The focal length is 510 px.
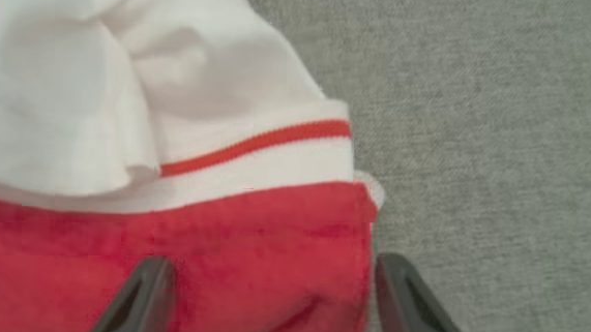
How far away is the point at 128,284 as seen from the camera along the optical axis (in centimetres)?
9.1

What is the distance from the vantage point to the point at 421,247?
0.119 metres

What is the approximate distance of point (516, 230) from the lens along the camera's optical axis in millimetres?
123

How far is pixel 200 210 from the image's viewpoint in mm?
114

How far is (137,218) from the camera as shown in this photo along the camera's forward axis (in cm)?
11.5

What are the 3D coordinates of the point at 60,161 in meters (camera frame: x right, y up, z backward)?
(-0.052, 0.001, -0.109)

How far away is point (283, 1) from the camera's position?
155 millimetres

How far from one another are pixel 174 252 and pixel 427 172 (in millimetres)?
65

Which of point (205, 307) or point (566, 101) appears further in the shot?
point (566, 101)

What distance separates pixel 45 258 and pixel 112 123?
0.035 meters

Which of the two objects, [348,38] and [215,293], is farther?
[348,38]

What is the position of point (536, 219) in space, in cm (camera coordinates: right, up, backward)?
(5.7, -1.3, -12.5)

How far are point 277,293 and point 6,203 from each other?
67 mm

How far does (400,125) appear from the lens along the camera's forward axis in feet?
0.444

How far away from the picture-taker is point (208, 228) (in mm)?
114

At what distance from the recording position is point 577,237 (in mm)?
123

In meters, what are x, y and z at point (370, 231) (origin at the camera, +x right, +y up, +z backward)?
(0.017, -0.015, -0.119)

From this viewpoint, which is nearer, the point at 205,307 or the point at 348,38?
the point at 205,307

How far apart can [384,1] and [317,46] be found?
0.086 ft

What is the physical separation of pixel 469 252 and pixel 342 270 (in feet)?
0.104

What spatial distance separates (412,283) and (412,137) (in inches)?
1.94
